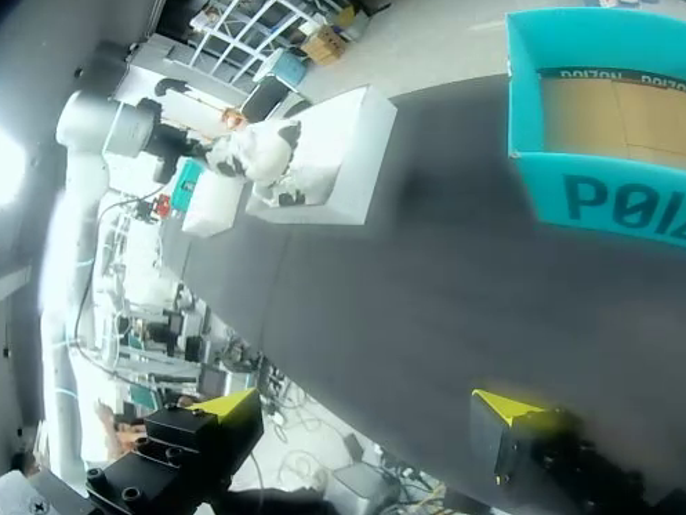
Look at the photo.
I'm trying to tell which is farther from the camera, the spot at pixel (210, 492) or the spot at pixel (131, 231).
spot at pixel (131, 231)
Depth estimate for the spot at pixel (414, 431), please. Report lengths in centimetres.
37.3
I want to know how far the spot at pixel (413, 243) is from the spot at pixel (338, 370). Report lengths in centimetres.
27.0
What's the range from the camera to the spot at pixel (338, 370) (centimetres)?
51.6
